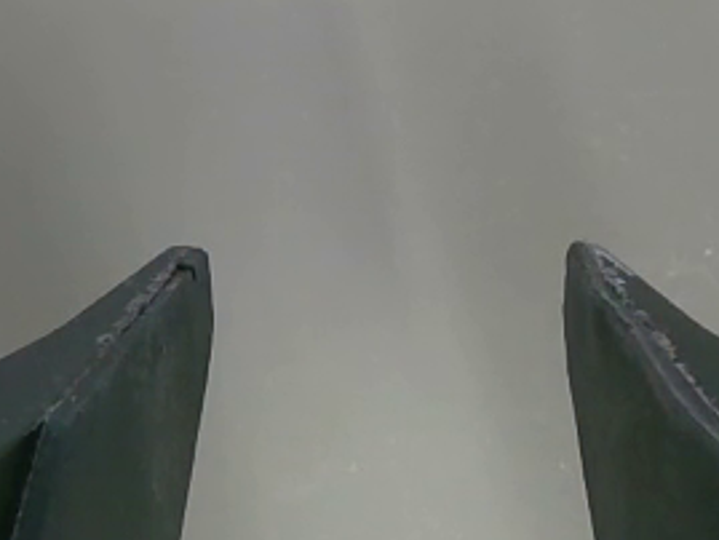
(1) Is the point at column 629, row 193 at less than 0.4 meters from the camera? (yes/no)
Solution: Yes.
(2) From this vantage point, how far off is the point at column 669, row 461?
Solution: Around 9.5 centimeters.
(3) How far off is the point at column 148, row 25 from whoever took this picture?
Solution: Roughly 27.2 centimeters.
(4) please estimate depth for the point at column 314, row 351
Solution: About 28.4 centimeters.
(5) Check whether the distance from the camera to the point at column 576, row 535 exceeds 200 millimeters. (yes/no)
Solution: Yes.
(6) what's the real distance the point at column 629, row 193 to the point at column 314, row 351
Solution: About 9.9 centimeters, straight-line.
